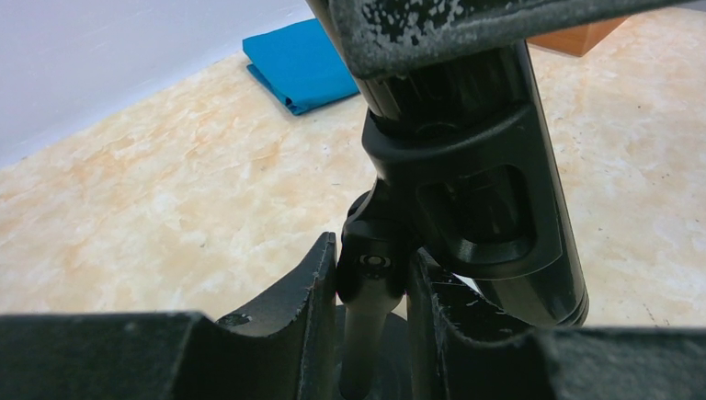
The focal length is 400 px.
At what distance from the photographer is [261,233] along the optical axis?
35.1cm

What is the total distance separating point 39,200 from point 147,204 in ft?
0.435

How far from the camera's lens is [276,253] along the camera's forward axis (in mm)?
333

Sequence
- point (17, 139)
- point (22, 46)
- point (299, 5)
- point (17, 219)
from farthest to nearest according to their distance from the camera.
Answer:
point (299, 5), point (17, 139), point (22, 46), point (17, 219)

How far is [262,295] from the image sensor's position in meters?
0.093

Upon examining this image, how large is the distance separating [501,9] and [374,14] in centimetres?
2.1

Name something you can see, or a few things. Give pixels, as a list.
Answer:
- stem (368, 342)

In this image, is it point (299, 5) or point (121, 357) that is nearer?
point (121, 357)

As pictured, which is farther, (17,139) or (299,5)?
(299,5)

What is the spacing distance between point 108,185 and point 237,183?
0.486 ft

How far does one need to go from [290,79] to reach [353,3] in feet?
1.441

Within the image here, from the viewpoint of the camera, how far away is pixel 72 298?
1.096ft

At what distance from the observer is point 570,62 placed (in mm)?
457

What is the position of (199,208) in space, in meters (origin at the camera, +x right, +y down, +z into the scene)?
(-0.146, 0.008, 0.385)

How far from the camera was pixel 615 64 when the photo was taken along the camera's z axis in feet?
1.442

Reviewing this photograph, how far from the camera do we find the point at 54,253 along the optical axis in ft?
1.226

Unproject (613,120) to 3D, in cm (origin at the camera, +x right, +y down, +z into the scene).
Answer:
(25.9, -7.9, 37.7)

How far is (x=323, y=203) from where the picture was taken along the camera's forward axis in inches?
14.26
